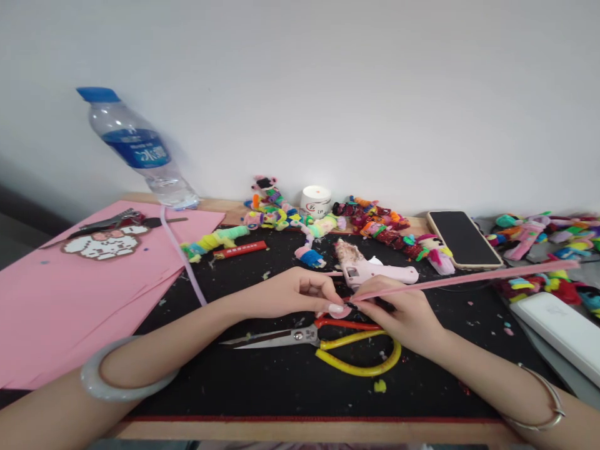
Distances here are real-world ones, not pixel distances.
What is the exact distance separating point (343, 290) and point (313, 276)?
0.281 ft

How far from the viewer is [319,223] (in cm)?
34.4

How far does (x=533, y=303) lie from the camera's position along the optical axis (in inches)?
9.03

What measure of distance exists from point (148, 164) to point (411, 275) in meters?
0.43

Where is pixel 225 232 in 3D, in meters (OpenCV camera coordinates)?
(-0.114, 0.016, 0.331)

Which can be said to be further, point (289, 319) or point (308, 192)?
point (308, 192)

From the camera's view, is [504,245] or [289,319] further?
[504,245]

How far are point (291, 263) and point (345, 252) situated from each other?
0.297 feet

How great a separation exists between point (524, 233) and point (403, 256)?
0.23 meters

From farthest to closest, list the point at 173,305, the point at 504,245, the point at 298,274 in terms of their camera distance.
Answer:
the point at 504,245, the point at 173,305, the point at 298,274

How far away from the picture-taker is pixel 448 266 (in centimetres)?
28.1

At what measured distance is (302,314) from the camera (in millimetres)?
257

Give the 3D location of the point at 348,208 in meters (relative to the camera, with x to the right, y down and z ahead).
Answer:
(0.087, -0.039, 0.338)

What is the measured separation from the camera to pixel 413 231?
381 mm

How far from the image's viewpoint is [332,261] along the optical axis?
31.9 cm

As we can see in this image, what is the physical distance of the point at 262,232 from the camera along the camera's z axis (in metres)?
0.37

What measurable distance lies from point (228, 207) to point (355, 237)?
0.27m

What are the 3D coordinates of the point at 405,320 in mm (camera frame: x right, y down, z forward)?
(106, 128, 184)

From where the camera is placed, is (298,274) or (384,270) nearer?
(298,274)

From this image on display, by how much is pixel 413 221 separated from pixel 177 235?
1.483 ft

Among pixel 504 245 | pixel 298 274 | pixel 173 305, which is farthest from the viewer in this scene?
pixel 504 245

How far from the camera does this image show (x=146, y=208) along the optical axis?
0.41 m

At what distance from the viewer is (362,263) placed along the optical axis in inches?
11.19
